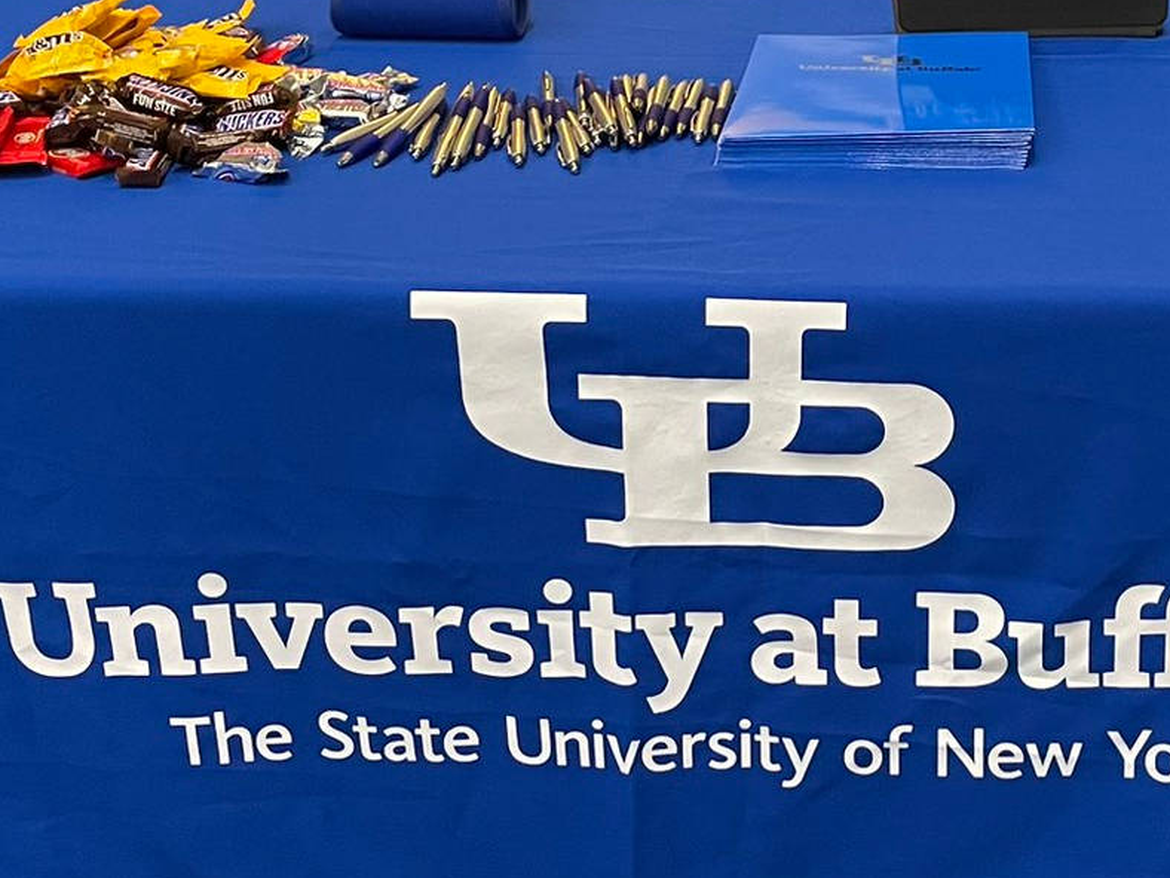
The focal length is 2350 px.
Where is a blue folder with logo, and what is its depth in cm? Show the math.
Location: (884, 101)
Edge pixels: (734, 109), (1029, 98)
Apparent size = sqrt((1029 - 734)**2 + (109 - 98)**2) = 295 px
Real size ~ 25.3 cm
Distance = focal length * real size / apparent size = 2350 * 25.3 / 295 = 201.5 cm
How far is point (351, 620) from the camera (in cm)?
180.6
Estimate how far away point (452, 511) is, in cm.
177.0
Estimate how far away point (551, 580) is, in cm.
178.6
